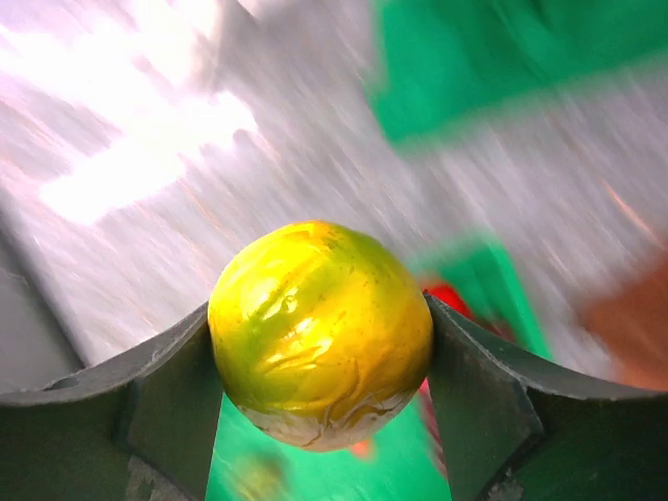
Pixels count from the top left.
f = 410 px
**Judging by the image, how wide do you think the round yellow-green toy fruit at column 320, row 326 is? No need to be exact.**
Best guess: 0.06 metres.

